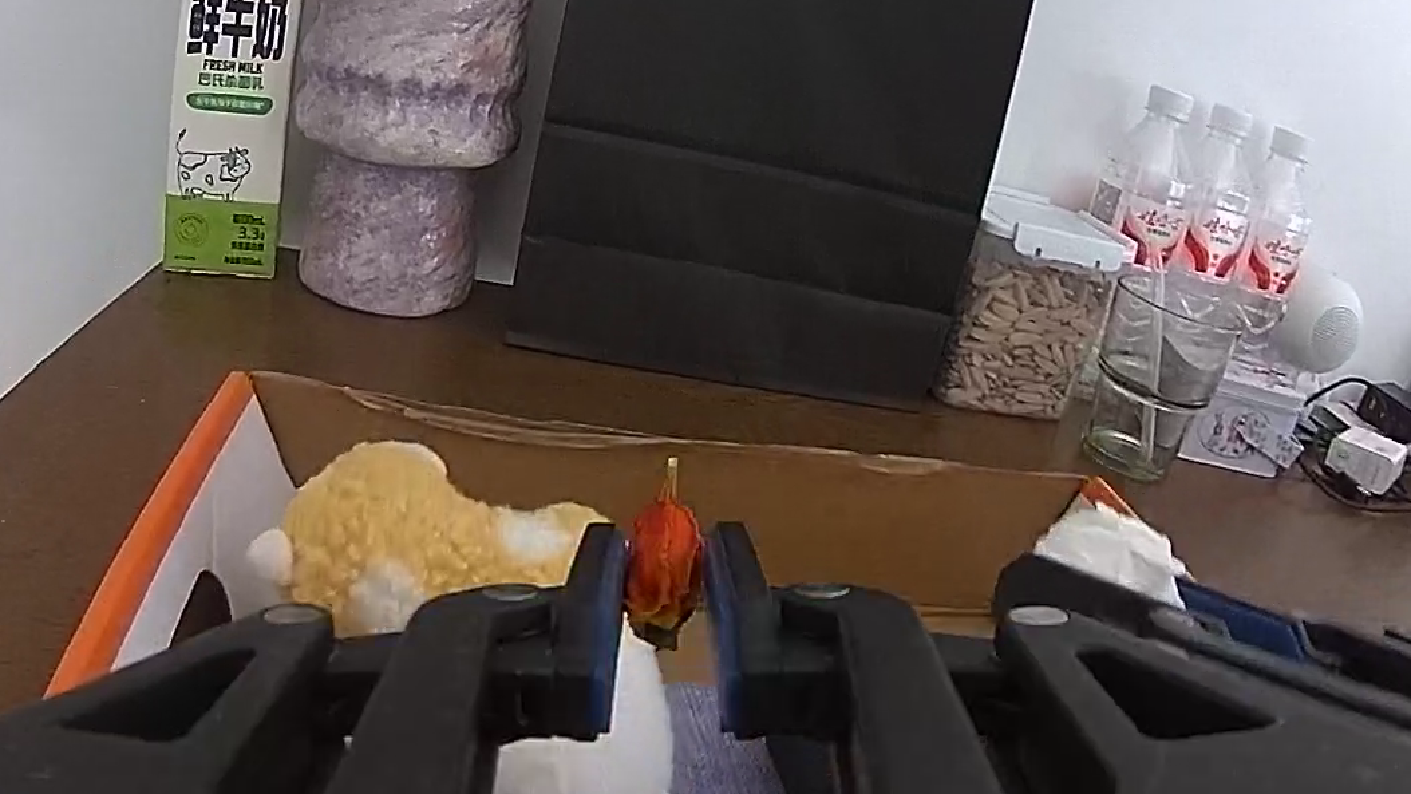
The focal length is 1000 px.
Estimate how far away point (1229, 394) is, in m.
0.58
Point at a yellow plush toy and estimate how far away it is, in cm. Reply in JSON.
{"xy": [395, 537], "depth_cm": 23.6}
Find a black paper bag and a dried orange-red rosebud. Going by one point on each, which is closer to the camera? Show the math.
Black paper bag: pixel (783, 113), depth ≈ 53.3 cm
Dried orange-red rosebud: pixel (663, 567), depth ≈ 14.8 cm
Depths: 14.8 < 53.3
Answer: dried orange-red rosebud
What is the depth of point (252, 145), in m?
0.54
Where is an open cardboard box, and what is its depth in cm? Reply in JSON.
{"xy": [620, 461], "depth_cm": 34.3}
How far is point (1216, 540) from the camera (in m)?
0.49
